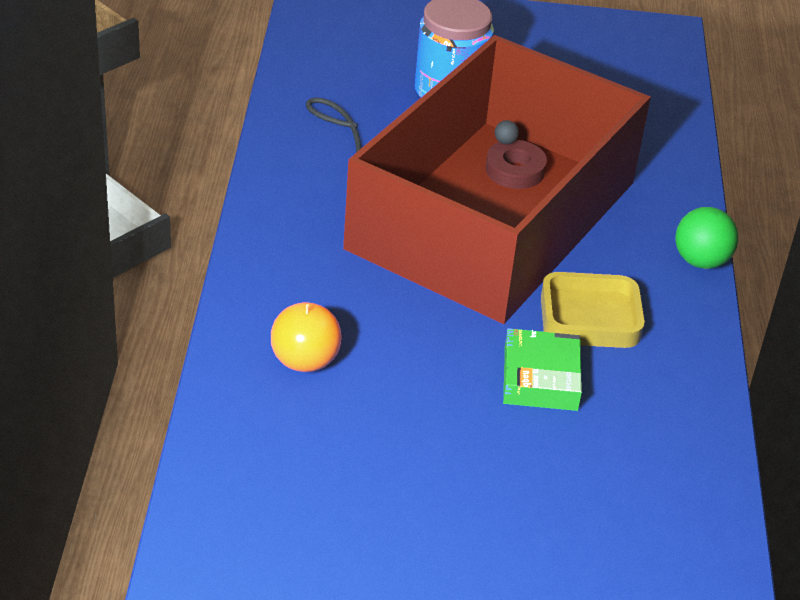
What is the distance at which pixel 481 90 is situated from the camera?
1.893 meters

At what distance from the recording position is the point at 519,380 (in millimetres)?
1588

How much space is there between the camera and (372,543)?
145.8 cm

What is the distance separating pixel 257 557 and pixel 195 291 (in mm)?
1434

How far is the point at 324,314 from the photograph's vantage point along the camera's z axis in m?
1.590

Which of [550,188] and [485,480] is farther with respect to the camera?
[550,188]

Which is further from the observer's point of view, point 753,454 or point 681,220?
point 681,220

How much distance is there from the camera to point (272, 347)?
5.251 ft

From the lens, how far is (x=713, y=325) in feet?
5.604

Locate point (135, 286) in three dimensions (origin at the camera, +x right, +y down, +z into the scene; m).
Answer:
(-0.457, -0.023, 2.832)

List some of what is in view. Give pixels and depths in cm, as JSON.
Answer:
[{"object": "box", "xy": [542, 369], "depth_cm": 160.1}, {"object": "tray", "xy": [593, 308], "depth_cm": 171.1}]

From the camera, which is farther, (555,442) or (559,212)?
(559,212)

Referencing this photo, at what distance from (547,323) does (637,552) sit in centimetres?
29.0

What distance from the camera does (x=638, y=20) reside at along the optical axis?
7.056ft

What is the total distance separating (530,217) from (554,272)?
0.367ft

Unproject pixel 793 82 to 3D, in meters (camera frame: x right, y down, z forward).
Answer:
(0.830, -0.459, 3.455)

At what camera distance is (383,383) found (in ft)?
5.283

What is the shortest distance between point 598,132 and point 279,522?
2.121 ft
